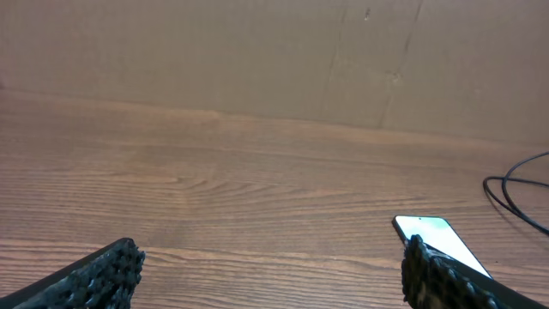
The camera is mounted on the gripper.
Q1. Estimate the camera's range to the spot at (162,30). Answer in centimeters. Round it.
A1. I'd estimate 54 centimeters.

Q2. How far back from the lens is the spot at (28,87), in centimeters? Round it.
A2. It's roughly 58 centimeters from the lens.

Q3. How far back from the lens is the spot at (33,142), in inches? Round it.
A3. 17 inches.

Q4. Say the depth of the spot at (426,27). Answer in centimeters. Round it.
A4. It's about 55 centimeters away.

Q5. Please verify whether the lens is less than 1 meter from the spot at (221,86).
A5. Yes

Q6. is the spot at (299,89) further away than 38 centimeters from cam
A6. Yes

